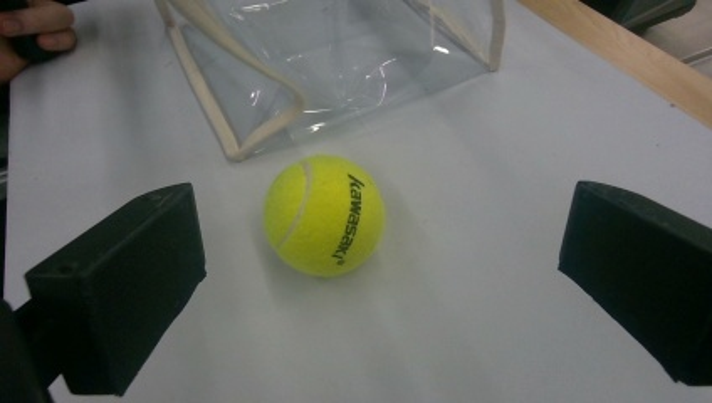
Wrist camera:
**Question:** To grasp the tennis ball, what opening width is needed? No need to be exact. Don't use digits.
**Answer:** sixty-two millimetres

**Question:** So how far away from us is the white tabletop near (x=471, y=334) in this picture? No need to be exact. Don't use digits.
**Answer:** one hundred ninety-nine millimetres

